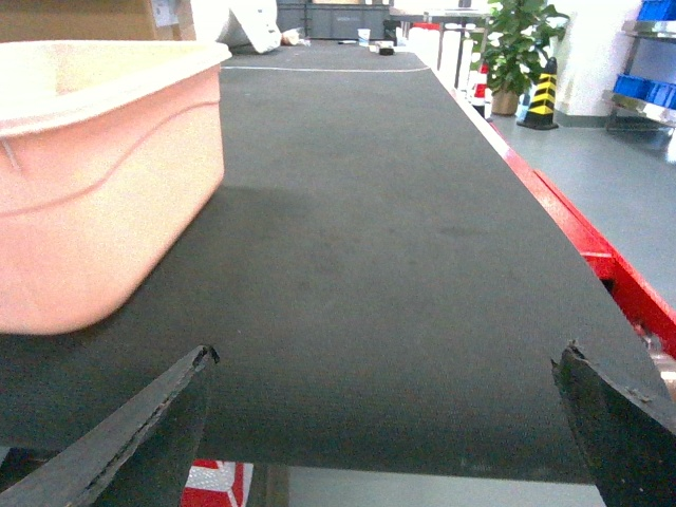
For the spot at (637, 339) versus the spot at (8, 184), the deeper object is the spot at (637, 339).
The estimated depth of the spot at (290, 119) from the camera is 81.1 centimetres.
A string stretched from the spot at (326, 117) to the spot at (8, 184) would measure 69.2 centimetres.
